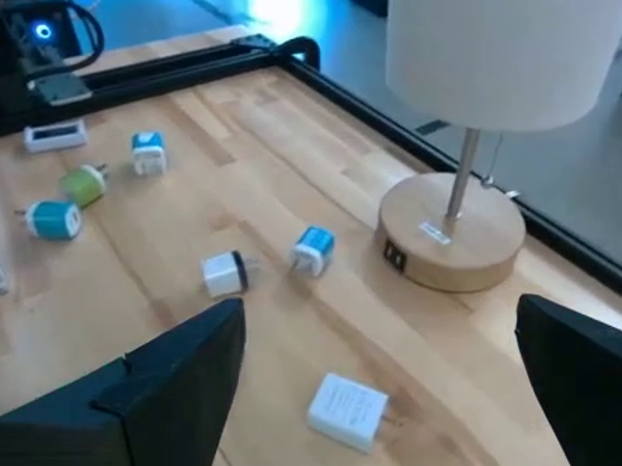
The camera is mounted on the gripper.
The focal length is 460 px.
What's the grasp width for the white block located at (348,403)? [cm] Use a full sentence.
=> The white block located at (348,403) is roughly 4.6 cm across.
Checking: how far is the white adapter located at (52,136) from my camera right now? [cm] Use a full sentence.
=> The white adapter located at (52,136) lies at roughly 53.0 cm from the camera.
